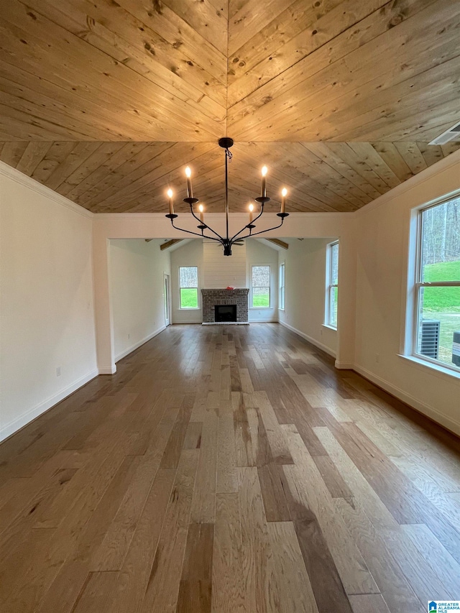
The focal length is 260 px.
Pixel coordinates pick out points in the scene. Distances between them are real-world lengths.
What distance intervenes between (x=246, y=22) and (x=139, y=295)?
5.68 m

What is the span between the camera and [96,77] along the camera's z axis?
1.67 meters

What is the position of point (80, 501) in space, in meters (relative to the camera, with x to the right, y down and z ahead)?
(-0.98, 1.28, 1.69)

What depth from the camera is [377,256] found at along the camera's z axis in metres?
3.58

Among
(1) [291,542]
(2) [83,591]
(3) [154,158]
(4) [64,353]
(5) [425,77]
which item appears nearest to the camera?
(2) [83,591]

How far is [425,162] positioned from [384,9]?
5.72ft

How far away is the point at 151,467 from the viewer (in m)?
2.01

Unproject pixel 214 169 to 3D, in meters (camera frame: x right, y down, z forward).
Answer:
(-0.18, -1.58, 2.97)

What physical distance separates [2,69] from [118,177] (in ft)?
4.67

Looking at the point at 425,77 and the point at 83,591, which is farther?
the point at 425,77

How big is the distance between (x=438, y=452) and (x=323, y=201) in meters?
3.20

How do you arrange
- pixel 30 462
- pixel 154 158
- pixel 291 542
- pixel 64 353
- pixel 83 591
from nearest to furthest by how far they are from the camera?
pixel 83 591 < pixel 291 542 < pixel 30 462 < pixel 154 158 < pixel 64 353

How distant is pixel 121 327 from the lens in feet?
17.6

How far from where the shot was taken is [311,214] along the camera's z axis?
415cm

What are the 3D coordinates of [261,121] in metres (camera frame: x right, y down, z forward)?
(0.26, -1.53, 2.12)

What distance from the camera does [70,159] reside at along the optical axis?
8.54 ft

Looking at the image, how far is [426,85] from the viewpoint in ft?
5.76

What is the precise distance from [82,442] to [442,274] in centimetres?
388

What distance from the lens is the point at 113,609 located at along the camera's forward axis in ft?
3.64

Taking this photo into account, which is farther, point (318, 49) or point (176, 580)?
point (318, 49)

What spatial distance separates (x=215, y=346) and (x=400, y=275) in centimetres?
405

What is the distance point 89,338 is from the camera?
3967 mm

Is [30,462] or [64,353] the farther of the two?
[64,353]
